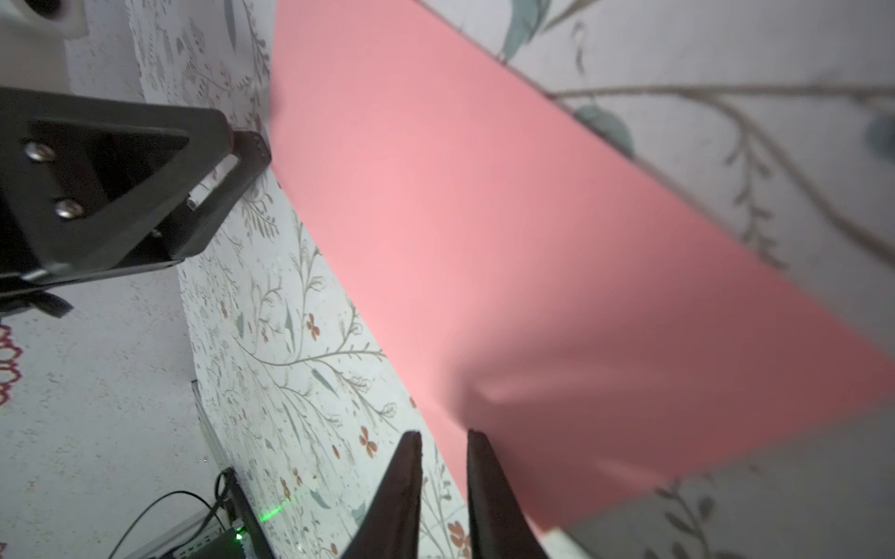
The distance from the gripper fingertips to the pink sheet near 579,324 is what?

Roughly 56 millimeters

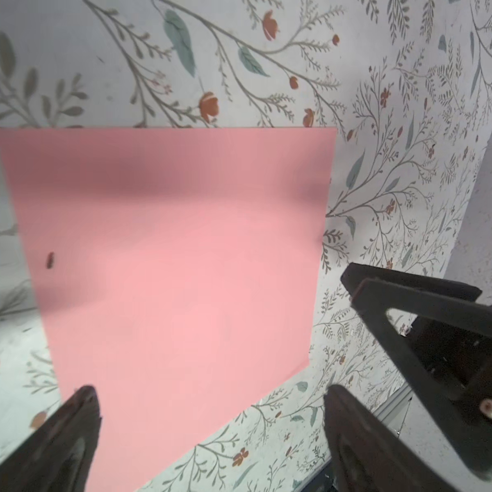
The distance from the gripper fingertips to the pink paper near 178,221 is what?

Roughly 79 millimeters

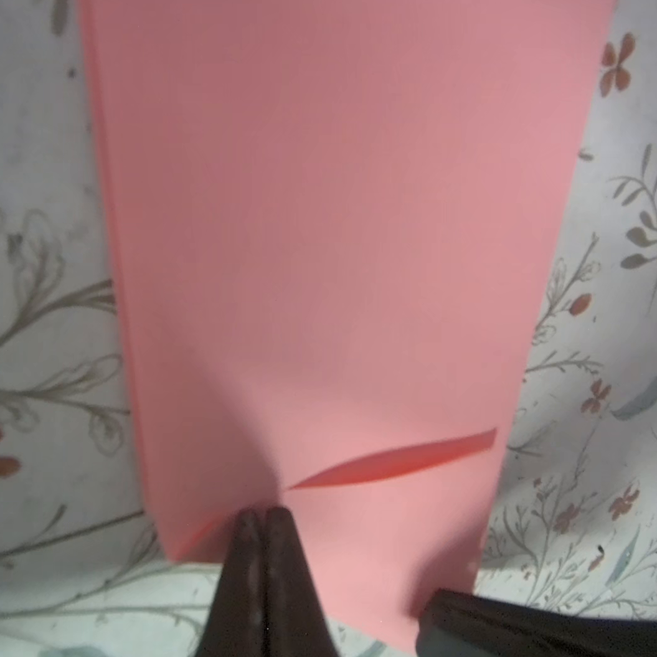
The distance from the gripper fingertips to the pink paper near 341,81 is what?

Roughly 89 millimeters

